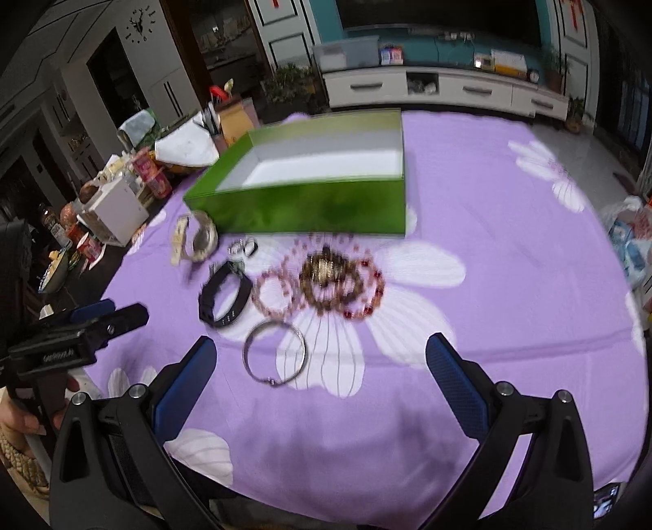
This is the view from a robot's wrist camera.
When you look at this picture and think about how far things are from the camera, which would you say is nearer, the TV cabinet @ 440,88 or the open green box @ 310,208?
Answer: the open green box
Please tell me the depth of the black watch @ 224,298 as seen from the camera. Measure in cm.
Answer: 26.2 cm
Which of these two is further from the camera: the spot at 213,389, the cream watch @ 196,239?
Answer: the cream watch @ 196,239
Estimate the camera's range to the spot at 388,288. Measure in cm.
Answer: 22.4 cm
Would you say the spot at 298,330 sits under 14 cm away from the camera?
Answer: no
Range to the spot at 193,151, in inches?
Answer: 19.1 in
